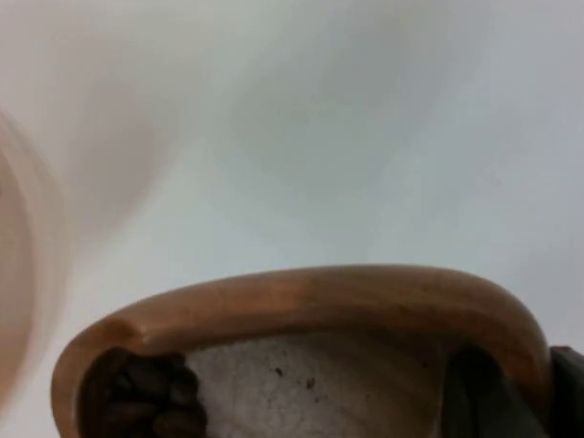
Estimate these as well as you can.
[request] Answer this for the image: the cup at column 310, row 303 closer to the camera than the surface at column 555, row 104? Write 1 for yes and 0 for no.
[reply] 1
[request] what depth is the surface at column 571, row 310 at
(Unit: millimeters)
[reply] 327
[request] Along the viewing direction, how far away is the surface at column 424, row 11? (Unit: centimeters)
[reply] 32.5
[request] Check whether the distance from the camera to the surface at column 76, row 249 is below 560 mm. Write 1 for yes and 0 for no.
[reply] 1
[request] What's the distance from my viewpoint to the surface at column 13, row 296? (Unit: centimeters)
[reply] 31.4
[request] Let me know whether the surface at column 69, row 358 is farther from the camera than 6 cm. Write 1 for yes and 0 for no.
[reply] 1
